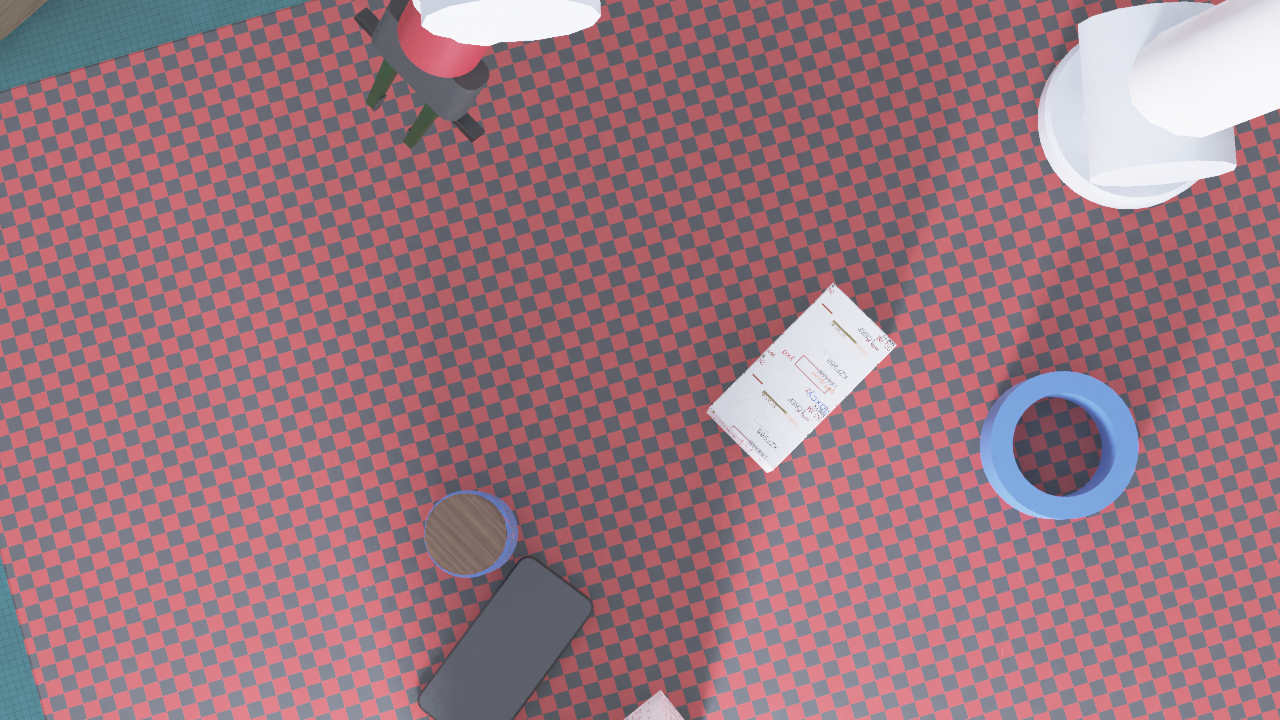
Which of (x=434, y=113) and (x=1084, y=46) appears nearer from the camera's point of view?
(x=434, y=113)

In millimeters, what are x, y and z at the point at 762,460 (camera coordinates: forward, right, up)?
(1461, 88, -72)

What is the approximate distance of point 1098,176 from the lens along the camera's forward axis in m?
1.45

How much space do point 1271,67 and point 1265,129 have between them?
0.30 m

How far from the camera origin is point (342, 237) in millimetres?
1547

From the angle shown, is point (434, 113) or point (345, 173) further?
point (345, 173)

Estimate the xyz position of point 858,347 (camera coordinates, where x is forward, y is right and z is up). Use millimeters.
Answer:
(1463, 157, 9)

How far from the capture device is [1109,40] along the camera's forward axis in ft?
4.69

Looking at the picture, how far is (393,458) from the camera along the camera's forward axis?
1.53 meters

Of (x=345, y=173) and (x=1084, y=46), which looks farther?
(x=345, y=173)

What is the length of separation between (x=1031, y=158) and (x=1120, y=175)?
11.1 cm

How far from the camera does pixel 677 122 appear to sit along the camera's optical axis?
1.55 meters

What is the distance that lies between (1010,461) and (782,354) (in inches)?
7.34

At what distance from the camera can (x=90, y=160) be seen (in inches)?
61.09

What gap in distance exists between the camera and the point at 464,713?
1.51m

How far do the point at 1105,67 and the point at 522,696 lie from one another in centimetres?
62.2

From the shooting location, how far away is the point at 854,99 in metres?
1.55

